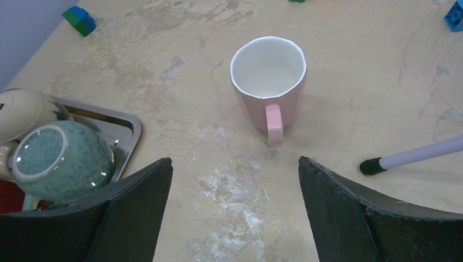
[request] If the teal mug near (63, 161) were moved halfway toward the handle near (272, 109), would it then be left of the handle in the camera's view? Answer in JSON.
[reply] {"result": "yes"}
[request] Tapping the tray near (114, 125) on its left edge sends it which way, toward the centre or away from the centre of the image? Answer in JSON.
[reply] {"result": "toward the centre"}
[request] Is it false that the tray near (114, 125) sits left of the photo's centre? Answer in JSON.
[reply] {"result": "no"}
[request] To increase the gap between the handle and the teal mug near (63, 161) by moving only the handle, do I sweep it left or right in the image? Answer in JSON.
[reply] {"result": "right"}
